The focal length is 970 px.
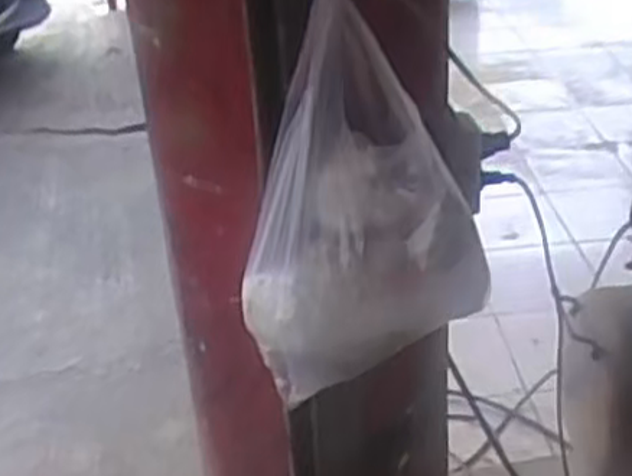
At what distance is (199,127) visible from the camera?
110.2cm

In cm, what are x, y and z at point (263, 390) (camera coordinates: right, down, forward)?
(-7.0, 20.2, 129.7)

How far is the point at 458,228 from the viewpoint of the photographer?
37.26 inches

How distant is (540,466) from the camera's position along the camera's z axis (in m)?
2.107

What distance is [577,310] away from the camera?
69.22 inches

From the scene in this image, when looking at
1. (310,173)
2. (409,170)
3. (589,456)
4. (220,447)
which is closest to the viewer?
(409,170)

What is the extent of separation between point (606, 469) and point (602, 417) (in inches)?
4.45

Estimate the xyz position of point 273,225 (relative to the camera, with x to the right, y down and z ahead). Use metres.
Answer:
(-0.050, -0.014, 1.140)

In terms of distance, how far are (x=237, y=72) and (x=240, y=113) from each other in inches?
1.92

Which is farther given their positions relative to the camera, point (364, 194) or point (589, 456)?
point (589, 456)

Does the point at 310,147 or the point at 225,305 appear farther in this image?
the point at 225,305

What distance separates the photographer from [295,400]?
102.4 cm

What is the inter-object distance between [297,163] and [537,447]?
53.63 inches

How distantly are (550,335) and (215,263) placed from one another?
1829 mm

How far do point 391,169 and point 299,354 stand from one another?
217 millimetres

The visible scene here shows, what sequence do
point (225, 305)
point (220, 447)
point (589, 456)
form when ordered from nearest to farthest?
point (225, 305) → point (220, 447) → point (589, 456)

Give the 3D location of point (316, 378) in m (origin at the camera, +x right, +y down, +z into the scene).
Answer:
(0.001, 0.148, 1.021)

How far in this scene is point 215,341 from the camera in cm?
128.2

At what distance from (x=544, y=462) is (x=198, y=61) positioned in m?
1.416

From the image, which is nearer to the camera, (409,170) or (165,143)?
(409,170)

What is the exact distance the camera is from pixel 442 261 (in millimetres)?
950

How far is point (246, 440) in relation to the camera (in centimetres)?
139.7

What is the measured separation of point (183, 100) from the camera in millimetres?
1088
